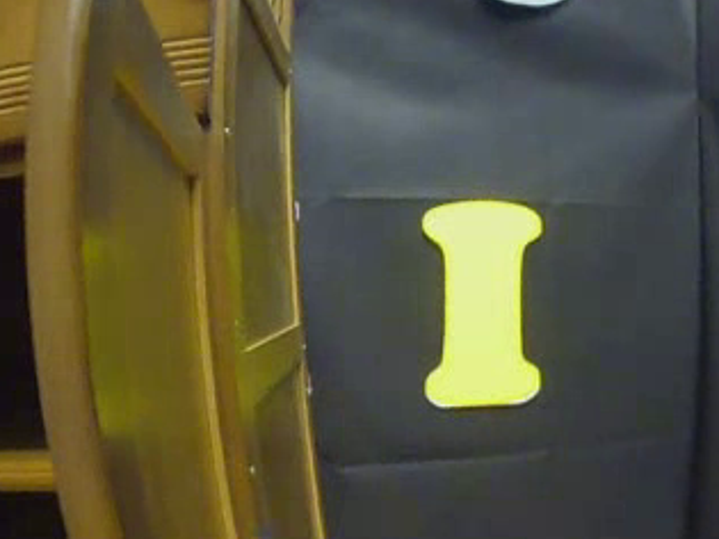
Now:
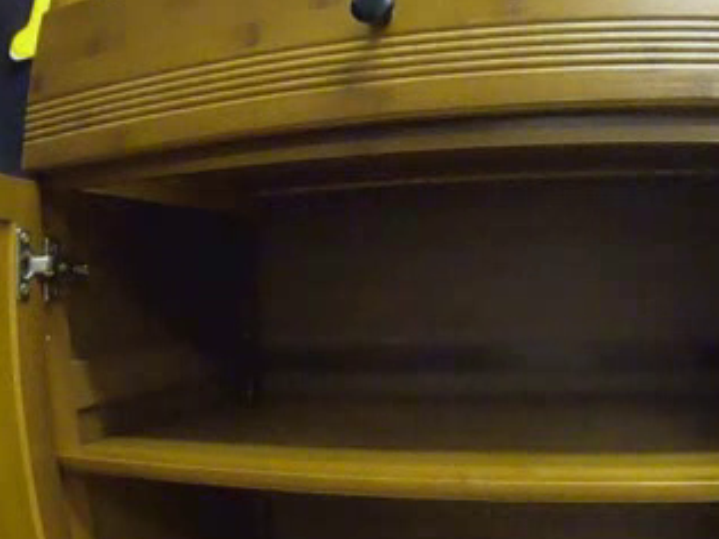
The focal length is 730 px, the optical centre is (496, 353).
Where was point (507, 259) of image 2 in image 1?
hidden
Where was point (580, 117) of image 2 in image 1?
out of view
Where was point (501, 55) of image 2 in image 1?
out of view
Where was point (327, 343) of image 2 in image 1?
out of view
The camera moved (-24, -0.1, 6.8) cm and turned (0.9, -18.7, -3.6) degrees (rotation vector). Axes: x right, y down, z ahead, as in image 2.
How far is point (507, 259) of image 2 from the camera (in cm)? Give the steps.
In image 1: hidden, so can't triangulate
Estimated depth: about 76.7 cm
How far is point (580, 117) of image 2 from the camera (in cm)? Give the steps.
In image 1: out of view, so can't triangulate
Estimated depth: about 37.9 cm
